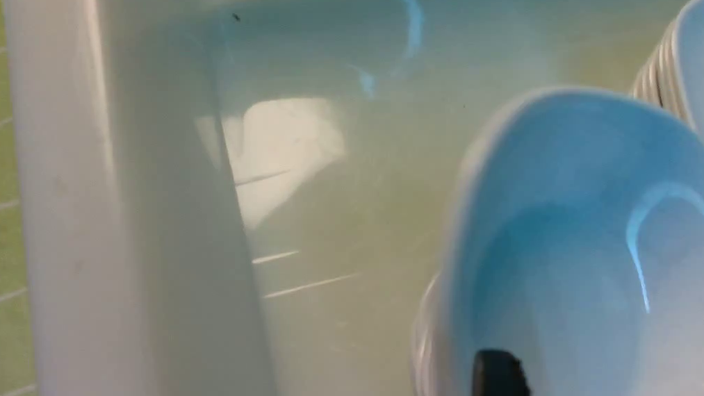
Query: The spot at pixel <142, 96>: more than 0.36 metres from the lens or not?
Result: no
